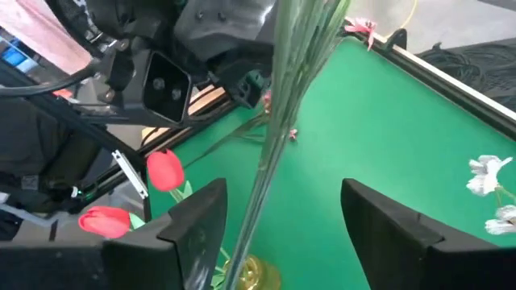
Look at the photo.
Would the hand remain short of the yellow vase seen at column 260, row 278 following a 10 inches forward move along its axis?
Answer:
no
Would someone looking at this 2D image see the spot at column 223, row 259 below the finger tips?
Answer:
yes
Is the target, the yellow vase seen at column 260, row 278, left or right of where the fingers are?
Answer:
left
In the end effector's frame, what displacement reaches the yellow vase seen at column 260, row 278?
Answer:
left by 0.5 inches; down by 10.7 inches; forward by 8.0 inches
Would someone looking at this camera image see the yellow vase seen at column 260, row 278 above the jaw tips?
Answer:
no
